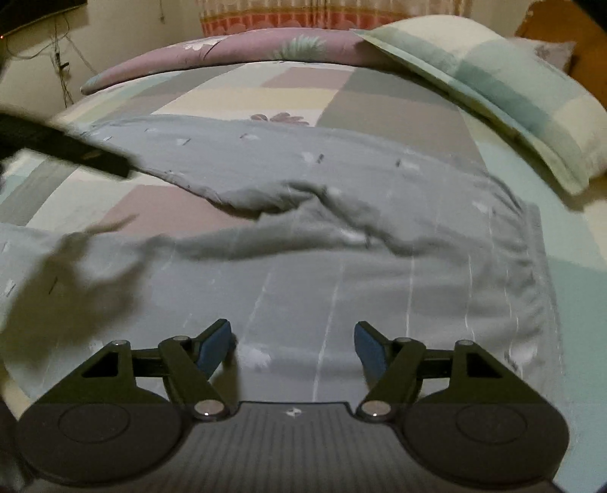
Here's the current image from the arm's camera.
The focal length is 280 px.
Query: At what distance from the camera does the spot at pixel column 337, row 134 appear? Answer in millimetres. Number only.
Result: 325
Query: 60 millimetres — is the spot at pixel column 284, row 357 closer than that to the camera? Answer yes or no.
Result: No
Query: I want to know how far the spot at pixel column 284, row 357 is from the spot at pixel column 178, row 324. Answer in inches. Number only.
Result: 2.8
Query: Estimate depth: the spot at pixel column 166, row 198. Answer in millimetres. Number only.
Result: 260
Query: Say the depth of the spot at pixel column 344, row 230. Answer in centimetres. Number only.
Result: 20.4
